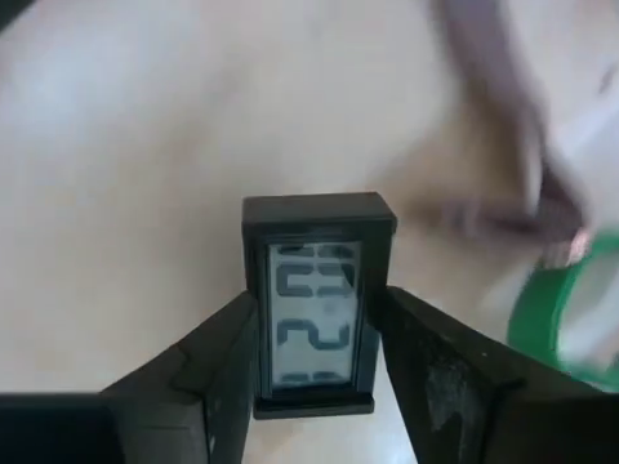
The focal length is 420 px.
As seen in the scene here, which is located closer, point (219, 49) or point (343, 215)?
point (343, 215)

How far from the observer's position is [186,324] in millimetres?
123

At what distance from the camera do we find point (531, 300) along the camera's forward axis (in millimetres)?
143

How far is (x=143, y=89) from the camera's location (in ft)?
0.362

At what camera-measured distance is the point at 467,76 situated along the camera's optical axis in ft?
0.465

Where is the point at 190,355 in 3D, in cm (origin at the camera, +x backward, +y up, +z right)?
(-6.7, -2.0, -2.0)

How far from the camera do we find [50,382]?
0.372ft

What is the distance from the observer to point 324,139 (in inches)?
5.08

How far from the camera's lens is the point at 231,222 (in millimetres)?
124

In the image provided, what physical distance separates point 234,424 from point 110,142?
0.262 ft

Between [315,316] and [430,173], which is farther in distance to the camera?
[430,173]

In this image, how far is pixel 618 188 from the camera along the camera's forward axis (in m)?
0.172

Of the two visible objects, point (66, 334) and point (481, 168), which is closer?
point (66, 334)

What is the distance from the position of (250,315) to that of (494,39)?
4.84 inches

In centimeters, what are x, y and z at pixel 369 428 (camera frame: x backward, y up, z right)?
(-15.1, -7.1, 2.1)

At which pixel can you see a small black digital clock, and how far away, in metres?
(317, 245), 0.097 metres

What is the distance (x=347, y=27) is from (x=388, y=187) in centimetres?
5.1
